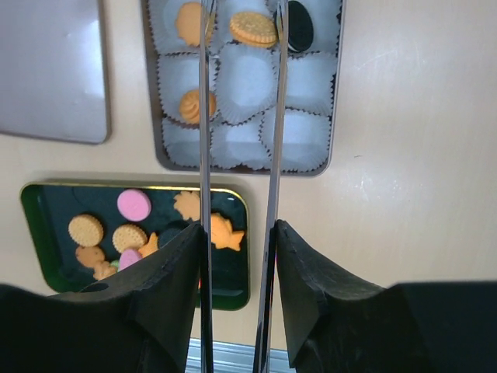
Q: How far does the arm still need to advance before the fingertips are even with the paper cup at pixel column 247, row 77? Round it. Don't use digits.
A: Twenty-one centimetres
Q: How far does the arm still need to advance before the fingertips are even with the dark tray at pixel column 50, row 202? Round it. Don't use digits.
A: Eighteen centimetres
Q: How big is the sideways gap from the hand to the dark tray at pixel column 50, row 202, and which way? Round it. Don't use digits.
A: Twenty-seven centimetres to the left
